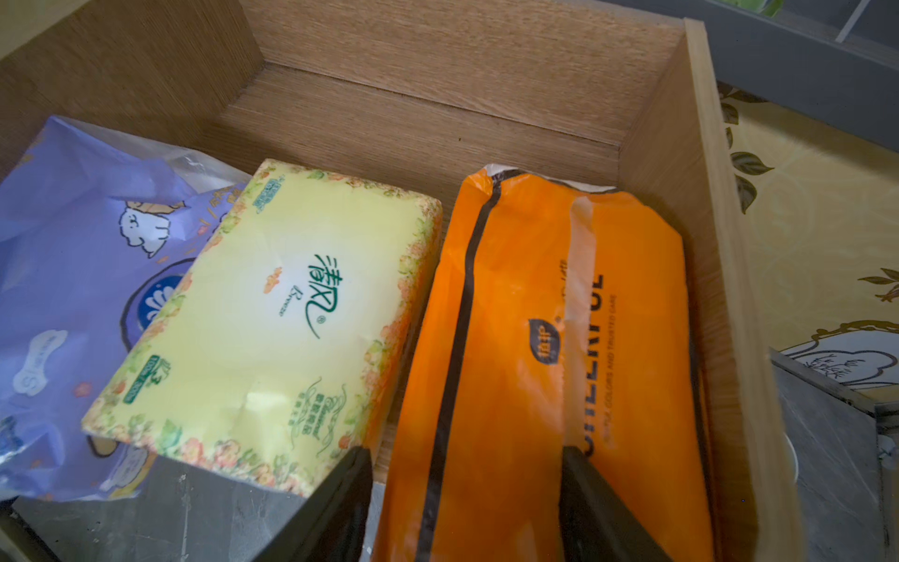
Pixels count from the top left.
Q: How should the jaws travel relative to themselves to get to the orange pack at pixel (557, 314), in meters? Roughly is fine.
A: Expressed in the hand's own frame, the displacement to the orange pack is 0.03m to the right, 0.03m up and 0.03m forward.
Q: Am I, at my fingertips, closer than 0.1m to the yellow tissue box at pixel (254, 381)?
A: yes
